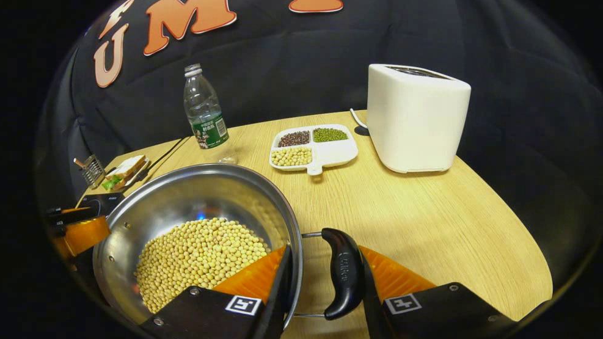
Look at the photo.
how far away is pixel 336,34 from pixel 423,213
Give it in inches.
~22 inches
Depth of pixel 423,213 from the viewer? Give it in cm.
20 centimetres or so.
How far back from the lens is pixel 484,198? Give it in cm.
Somewhere near 19 centimetres.
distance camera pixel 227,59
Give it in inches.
Around 18 inches.
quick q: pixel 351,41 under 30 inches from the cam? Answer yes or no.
yes
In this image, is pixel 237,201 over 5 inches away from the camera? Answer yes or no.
yes
